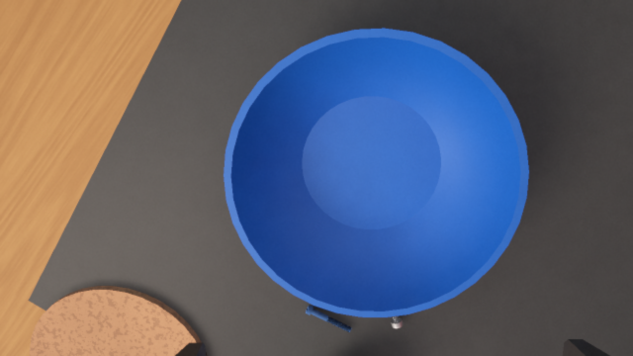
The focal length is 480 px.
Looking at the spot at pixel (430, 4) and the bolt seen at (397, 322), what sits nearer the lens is the spot at pixel (430, 4).
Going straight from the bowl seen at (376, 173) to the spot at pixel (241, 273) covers 9 centimeters.
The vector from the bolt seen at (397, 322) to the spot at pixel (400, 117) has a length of 10 centimeters.
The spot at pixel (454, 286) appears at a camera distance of 20 centimeters.
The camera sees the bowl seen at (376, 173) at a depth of 22 centimeters.
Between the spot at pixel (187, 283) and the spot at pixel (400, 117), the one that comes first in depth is the spot at pixel (400, 117).
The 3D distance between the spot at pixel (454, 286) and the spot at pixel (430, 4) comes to 12 centimeters.
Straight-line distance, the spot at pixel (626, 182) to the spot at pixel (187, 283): 21 centimeters.
